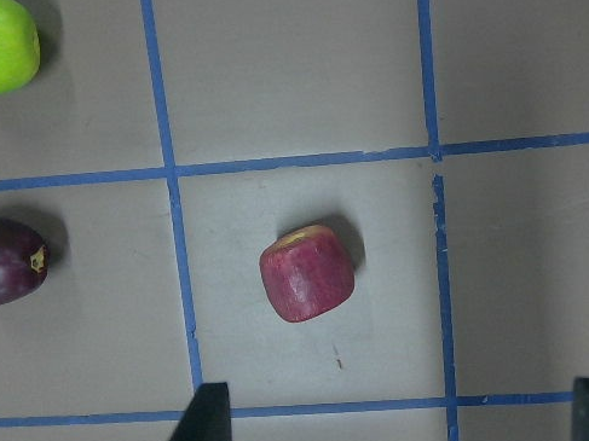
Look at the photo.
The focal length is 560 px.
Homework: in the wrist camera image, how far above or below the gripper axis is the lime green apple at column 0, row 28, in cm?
15.2 cm up
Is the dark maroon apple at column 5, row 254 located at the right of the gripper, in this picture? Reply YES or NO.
NO
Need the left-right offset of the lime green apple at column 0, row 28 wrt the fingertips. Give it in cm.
29.0 cm to the left
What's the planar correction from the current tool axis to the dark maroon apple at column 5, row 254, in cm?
30.7 cm to the left, then 3.1 cm down
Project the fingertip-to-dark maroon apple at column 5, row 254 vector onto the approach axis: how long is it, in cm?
30.6 cm
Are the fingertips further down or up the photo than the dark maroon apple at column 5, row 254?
down
